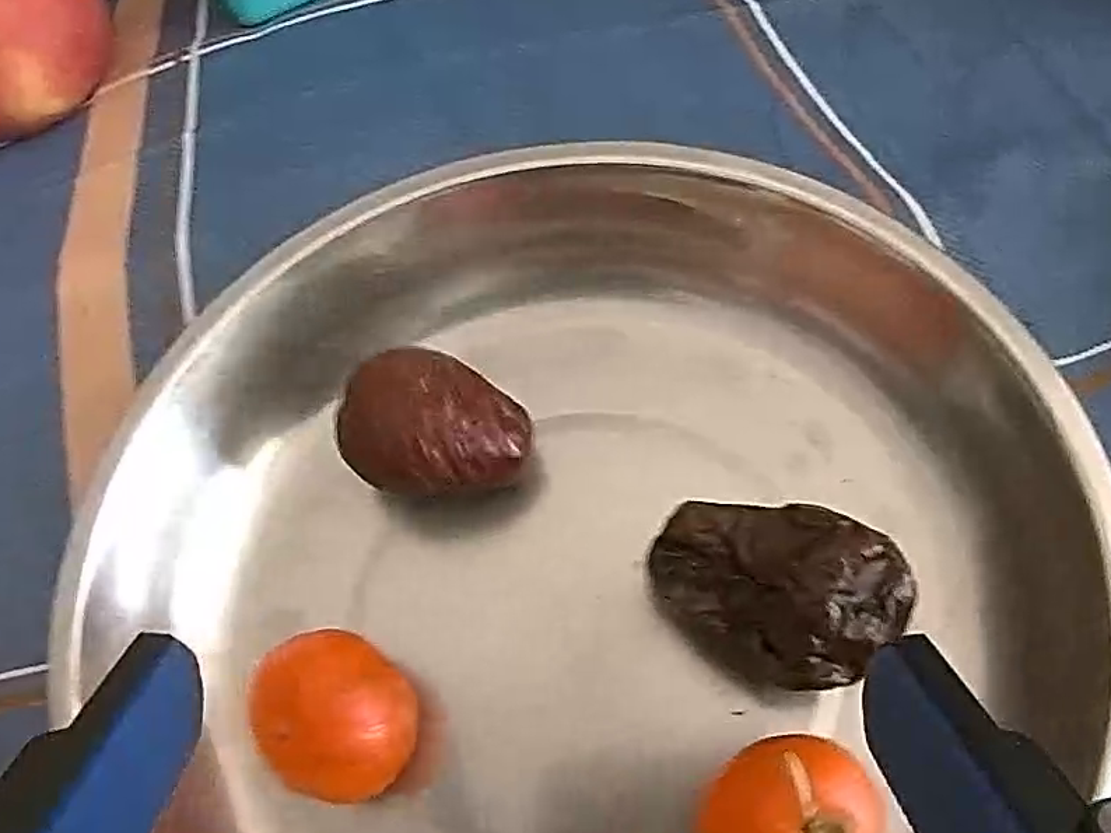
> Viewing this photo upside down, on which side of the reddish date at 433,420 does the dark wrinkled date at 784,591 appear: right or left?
left
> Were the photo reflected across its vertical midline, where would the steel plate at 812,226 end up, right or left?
left
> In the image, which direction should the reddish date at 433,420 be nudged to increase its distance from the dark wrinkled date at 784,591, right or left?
left
